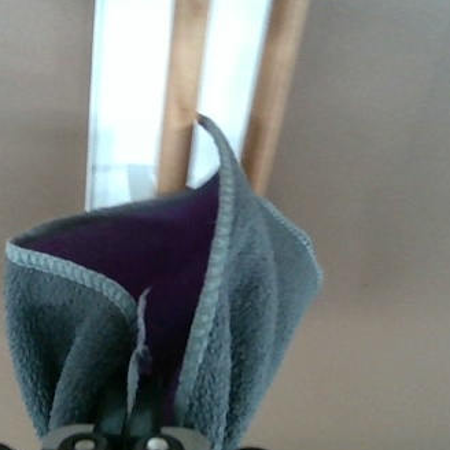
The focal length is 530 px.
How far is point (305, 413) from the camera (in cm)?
47.8
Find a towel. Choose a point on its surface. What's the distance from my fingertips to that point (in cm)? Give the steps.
Where the fingertips would meet: at (134, 424), depth ≈ 16.4 cm
Towel: at (185, 287), depth ≈ 23.9 cm
Forward = object depth − fingertip depth = 23.9 − 16.4 = 7.5 cm
Right of the fingertips ≈ 1.9 cm
Down from the fingertips ≈ -3.4 cm
Total distance = √(forward² + right² + down²) = √(7.5² + 1.9² + (-3.4)²) = 8.5 cm
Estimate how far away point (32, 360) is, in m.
0.246
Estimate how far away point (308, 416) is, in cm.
48.0
